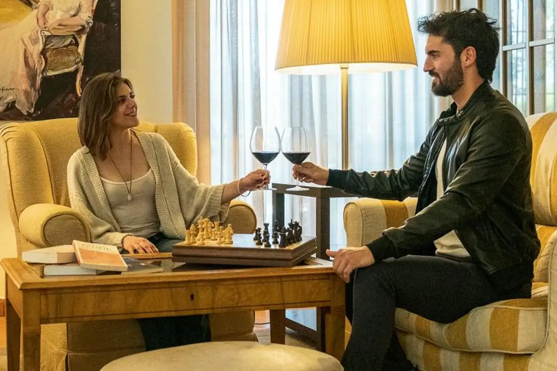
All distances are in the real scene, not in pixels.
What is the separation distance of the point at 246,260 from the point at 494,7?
8.77 ft

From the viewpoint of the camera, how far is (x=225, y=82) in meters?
4.32

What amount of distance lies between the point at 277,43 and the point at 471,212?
161cm

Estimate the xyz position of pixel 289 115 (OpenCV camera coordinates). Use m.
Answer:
(0.06, -0.35, 4.44)

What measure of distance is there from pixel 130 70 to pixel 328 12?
4.40 feet

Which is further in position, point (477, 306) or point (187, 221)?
point (187, 221)

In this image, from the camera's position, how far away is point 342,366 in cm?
221

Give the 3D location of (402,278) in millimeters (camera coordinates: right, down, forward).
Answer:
(323, 245, 2378)

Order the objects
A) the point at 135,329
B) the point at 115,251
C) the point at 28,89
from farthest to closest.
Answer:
the point at 28,89 → the point at 135,329 → the point at 115,251

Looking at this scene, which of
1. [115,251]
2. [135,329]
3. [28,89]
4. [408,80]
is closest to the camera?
[115,251]

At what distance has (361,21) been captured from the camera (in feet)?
10.6

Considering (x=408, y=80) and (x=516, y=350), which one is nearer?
(x=516, y=350)

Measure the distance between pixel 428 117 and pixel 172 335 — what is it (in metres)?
2.47

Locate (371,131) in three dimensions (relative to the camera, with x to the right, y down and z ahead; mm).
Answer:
(481, -282, 4632)

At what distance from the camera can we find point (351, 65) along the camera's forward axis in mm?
3652

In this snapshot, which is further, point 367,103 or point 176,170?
point 367,103

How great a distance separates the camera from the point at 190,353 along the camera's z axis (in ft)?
6.66

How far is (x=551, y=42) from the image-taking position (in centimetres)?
412

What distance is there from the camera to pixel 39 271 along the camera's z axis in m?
2.21

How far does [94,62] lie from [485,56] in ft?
7.00

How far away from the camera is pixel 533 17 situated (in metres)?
4.21

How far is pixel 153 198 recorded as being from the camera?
10.0ft

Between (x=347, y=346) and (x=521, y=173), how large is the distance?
66 centimetres
